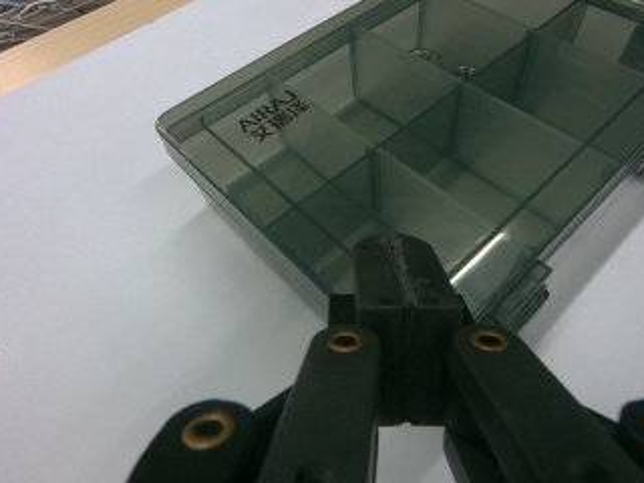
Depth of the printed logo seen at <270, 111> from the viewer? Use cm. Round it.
I'd estimate 20 cm.
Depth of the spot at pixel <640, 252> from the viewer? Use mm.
I'd say 160 mm.
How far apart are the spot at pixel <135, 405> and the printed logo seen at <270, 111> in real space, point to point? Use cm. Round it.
About 13 cm.
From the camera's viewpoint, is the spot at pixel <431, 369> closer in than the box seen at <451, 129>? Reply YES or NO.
YES
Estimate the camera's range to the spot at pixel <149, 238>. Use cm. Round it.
Looks like 19 cm.
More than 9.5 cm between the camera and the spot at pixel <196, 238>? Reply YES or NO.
YES
